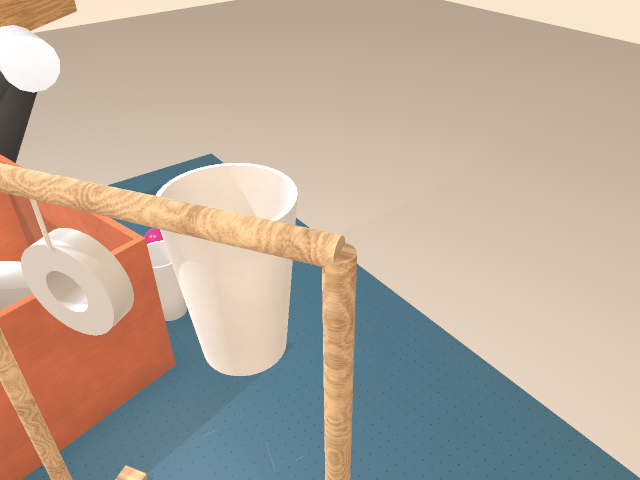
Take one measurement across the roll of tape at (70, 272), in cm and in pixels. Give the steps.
Actual span: about 6.7 cm
Edge pixels: (38, 240), (118, 321)
Span in the image = sqrt((118 - 38)^2 + (321 - 240)^2) = 114 px
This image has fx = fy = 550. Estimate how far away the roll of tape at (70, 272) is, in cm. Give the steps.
Depth = focal length * actual span / span in the image = 550 * 6.7 / 114 = 32.3 cm
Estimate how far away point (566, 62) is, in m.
3.85
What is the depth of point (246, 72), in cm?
377.5
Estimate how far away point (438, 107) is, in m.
3.21
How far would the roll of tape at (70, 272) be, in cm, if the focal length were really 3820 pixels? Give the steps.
Depth = focal length * actual span / span in the image = 3820 * 6.7 / 114 = 224.5 cm
